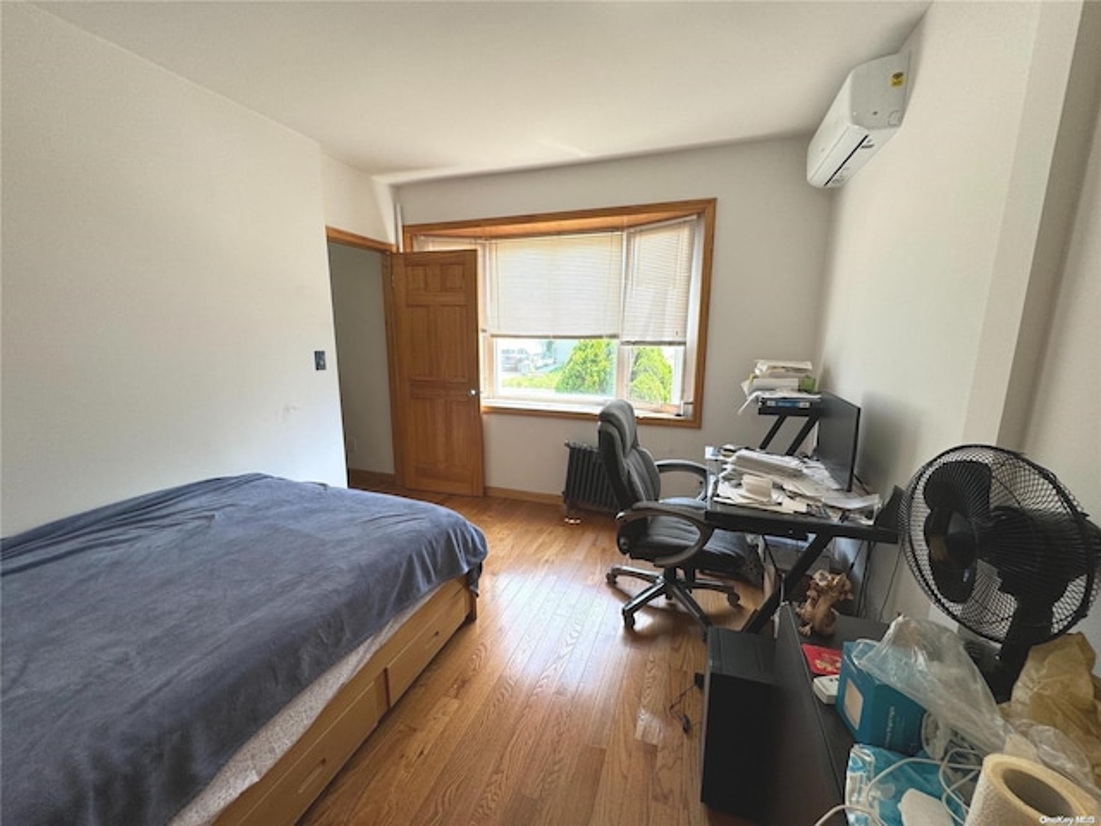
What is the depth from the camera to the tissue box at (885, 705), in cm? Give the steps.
Edge pixels: (843, 644), (920, 751)
Physical size parallel to the image plane: about 21.5 cm
Size in pixels = sqrt((920 - 843)^2 + (751 - 644)^2) = 132 px
Focal length: about 430 px
Depth = focal length * physical size / size in pixels = 430 * 21.5 / 132 = 70.0 cm
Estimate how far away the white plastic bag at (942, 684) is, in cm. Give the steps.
Edge pixels: (867, 651), (1005, 746)
Physical size parallel to the image plane: about 27.7 cm
Size in pixels = sqrt((1005 - 867)^2 + (746 - 651)^2) = 168 px
Depth = focal length * physical size / size in pixels = 430 * 27.7 / 168 = 70.9 cm
